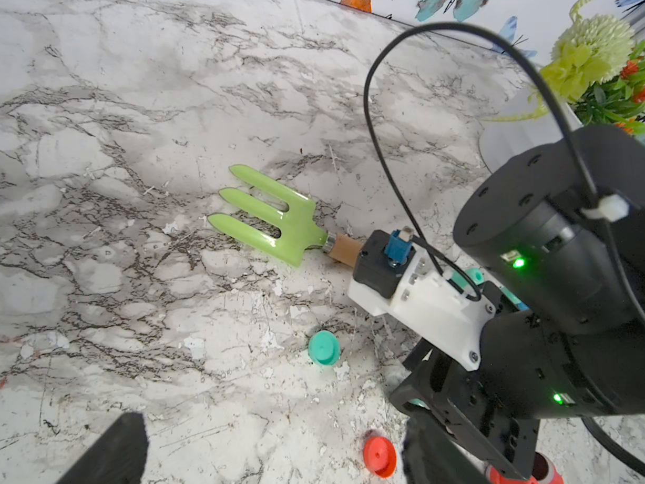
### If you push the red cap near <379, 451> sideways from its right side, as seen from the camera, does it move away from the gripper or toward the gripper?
toward the gripper

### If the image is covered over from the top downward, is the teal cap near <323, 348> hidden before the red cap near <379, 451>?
yes

